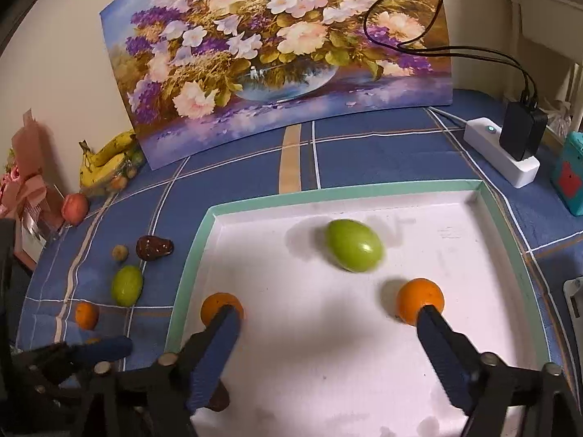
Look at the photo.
In camera terms, the target is the green fruit at (354, 245): what left/right, up/down and forward/back move should the flower painting at (278, 51) make to get there? I need it in millimetres. Positive means right and down and forward.

96, 291, -102

The green fruit at (354, 245) narrower than 20 millimeters?

Nope.

